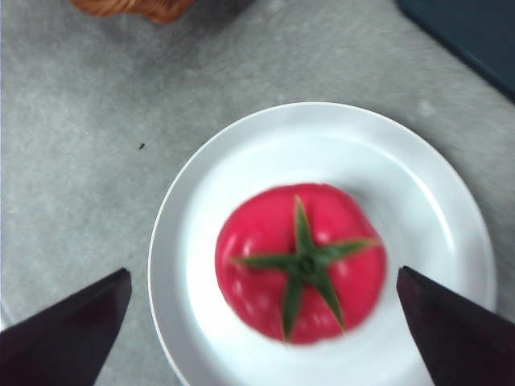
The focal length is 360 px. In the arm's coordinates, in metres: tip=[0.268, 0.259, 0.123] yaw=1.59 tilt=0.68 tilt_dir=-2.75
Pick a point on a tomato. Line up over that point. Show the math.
Tomato: at (301, 260)
Where the gripper would land: (284, 280)
Offset right in the image: about 0.007 m
Offset up in the image: about 0.007 m
Image right, in the arm's axes = (cos(yaw), sin(yaw)) = (cos(1.59), sin(1.59)) = (-0.019, 1.000)
Image up, in the arm's axes = (-sin(yaw), cos(yaw)) = (-1.000, -0.019)
Move = offset right * image right + offset up * image up = 0.007 * (-0.019, 1.000) + 0.007 * (-1.000, -0.019) = (-0.007, 0.007) m
Goal = tip + move = (0.268, 0.259) + (-0.007, 0.007) = (0.261, 0.266) m
Length of the move = sqrt((-0.007)^2 + 0.007^2) = 0.010 m
Already lined up (within 0.02 m)? 0.010 < 0.02, so yes
